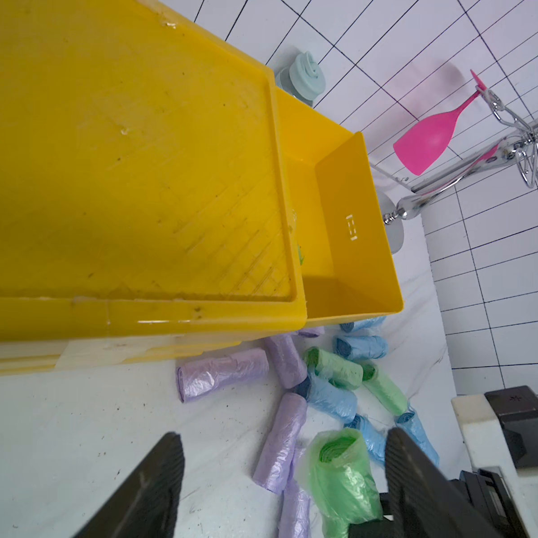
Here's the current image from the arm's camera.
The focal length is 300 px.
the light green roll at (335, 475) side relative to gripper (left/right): right
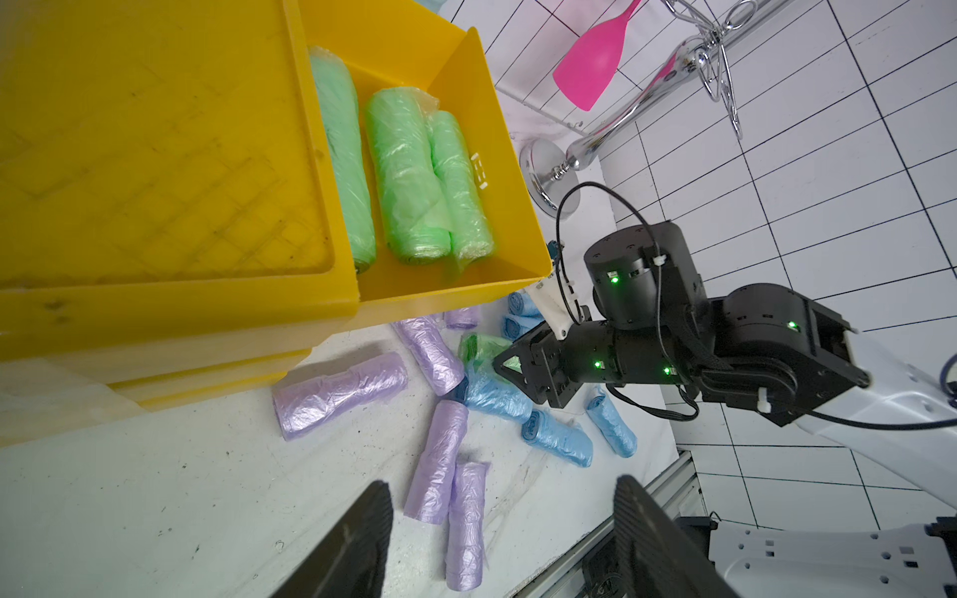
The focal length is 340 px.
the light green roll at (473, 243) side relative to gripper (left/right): left
